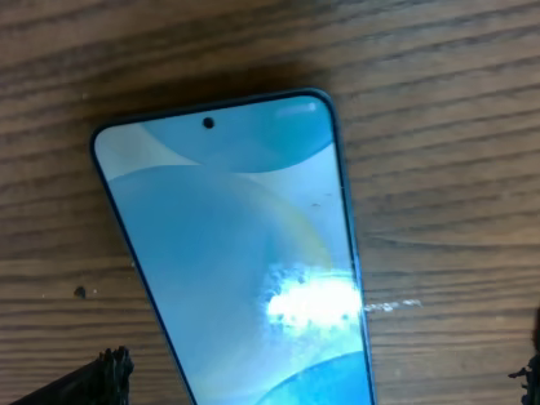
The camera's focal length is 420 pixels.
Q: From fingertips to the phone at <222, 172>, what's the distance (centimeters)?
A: 6.4 cm
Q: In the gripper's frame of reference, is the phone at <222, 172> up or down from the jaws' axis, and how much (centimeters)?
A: 3.5 cm up
